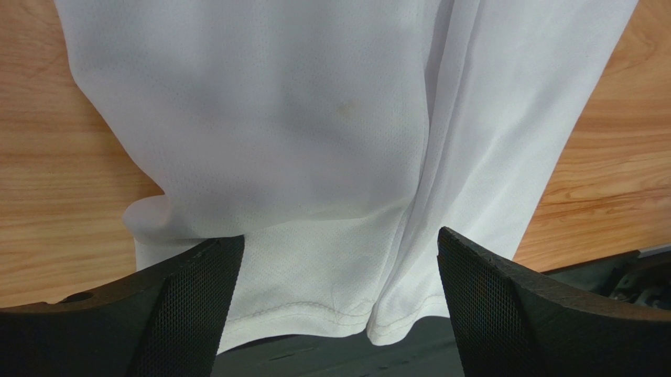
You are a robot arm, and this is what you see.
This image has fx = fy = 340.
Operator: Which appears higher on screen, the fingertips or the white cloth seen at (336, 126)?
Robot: the white cloth seen at (336, 126)
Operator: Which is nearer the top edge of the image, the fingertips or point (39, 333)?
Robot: the fingertips
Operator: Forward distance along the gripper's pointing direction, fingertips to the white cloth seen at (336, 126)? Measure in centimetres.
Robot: 2.5
